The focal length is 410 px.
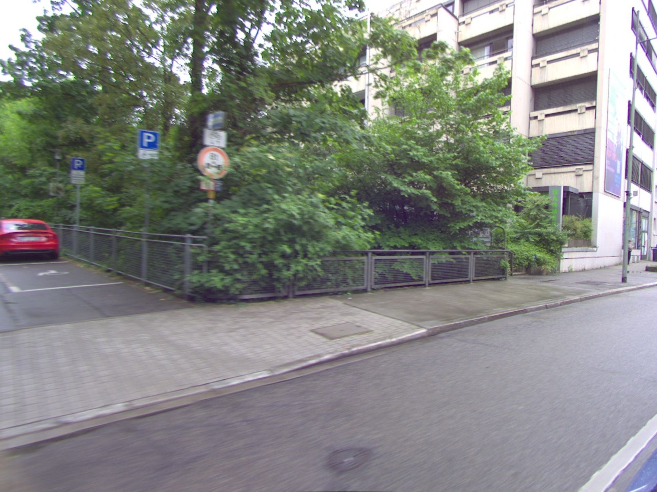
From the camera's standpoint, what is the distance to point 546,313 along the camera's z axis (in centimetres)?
821

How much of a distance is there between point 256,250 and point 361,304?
2.29 meters

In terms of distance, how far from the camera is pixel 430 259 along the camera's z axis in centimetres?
1276

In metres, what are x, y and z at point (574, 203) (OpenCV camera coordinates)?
(13.37, -2.24, 21.53)

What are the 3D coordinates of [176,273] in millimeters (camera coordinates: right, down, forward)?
(-2976, 514, 8155)

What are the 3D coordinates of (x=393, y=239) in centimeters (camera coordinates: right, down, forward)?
(211, -21, 1306)

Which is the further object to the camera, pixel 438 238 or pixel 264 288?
pixel 438 238

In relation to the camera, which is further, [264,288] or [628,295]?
[628,295]

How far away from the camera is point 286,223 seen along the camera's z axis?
792 cm

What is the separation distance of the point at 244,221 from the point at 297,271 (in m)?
1.40

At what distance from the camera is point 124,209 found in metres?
10.7

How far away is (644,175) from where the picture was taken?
29236 millimetres

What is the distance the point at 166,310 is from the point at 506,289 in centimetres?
869

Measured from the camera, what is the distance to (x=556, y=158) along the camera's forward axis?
915 inches

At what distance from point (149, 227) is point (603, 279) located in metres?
15.7

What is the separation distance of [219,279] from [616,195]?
25408 mm

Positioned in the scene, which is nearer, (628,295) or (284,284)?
(284,284)

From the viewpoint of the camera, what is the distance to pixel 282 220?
7.90 metres

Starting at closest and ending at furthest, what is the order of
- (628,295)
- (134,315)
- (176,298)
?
1. (134,315)
2. (176,298)
3. (628,295)

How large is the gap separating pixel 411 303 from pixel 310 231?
2530mm

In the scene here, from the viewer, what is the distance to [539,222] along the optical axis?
18.4m

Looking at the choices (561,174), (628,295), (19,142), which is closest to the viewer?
(628,295)

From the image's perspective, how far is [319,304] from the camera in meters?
7.98
